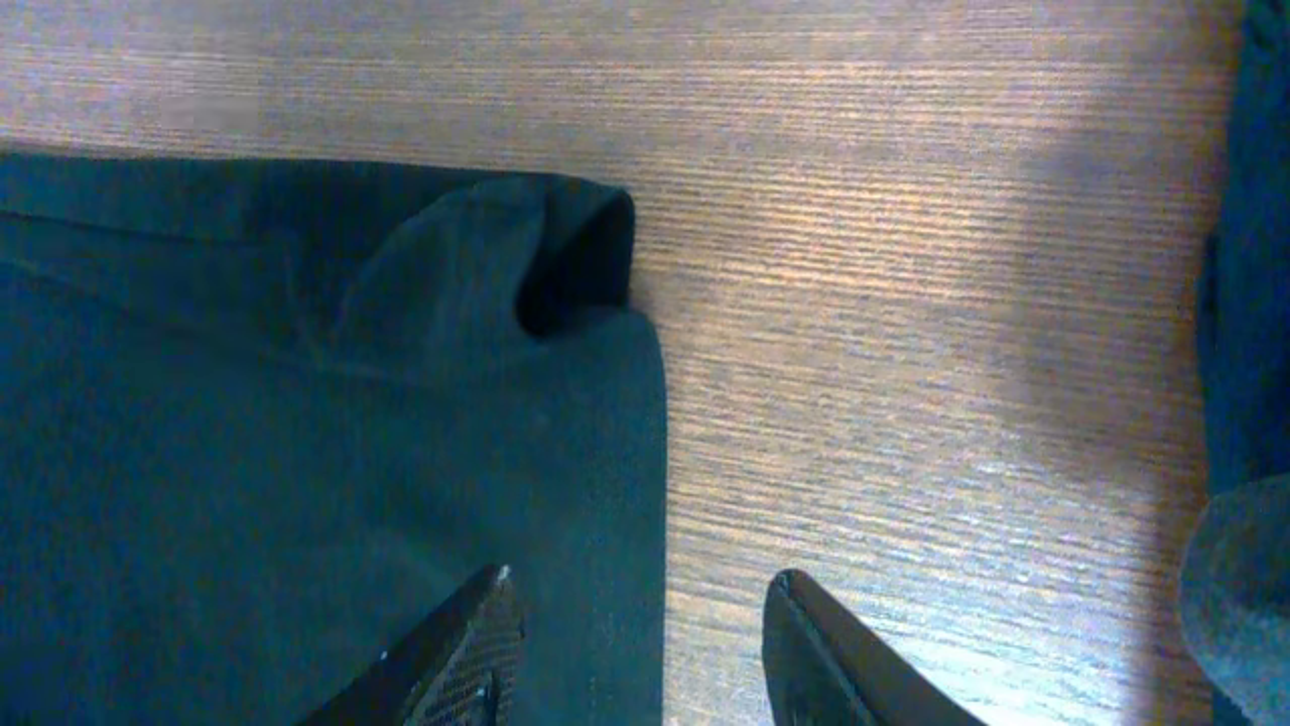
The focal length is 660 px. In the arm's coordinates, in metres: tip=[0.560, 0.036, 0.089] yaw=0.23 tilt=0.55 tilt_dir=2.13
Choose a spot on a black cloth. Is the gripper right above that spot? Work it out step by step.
Black cloth: pixel (333, 364)
Where the gripper would land: (703, 513)
Error right in the image ≈ -0.120 m
Error up in the image ≈ 0.044 m
Image right, in the arm's axes = (cos(yaw), sin(yaw)) = (cos(0.23), sin(0.23)) = (0.974, 0.228)
Image up, in the arm's axes = (-sin(yaw), cos(yaw)) = (-0.228, 0.974)
Move = error right * image right + error up * image up = -0.120 * (0.974, 0.228) + 0.044 * (-0.228, 0.974) = (-0.127, 0.015) m
Goal = tip + move = (0.560, 0.036) + (-0.127, 0.015) = (0.433, 0.051) m
Distance to move = sqrt((-0.127)^2 + 0.015^2) = 0.128 m
Lined up (within 0.02 m)? 0.128 >= 0.02, so no
